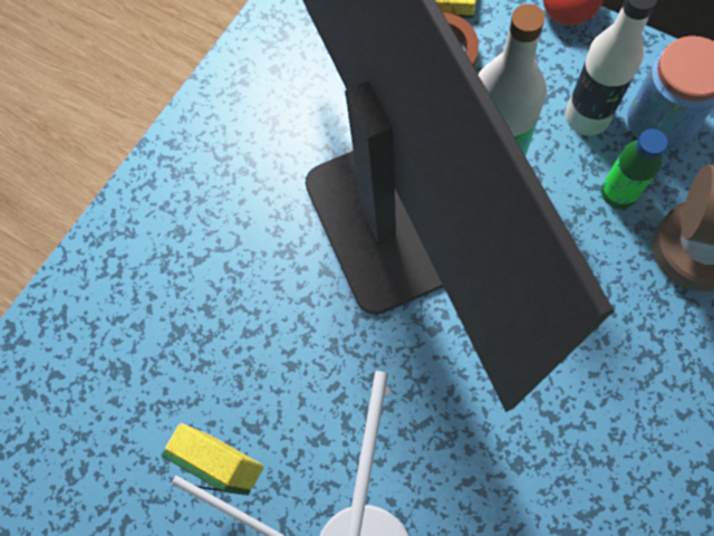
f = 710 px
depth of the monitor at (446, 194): 55.8 cm.
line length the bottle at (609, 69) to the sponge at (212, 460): 60.1 cm.
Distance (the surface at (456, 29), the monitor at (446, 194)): 51.1 cm.
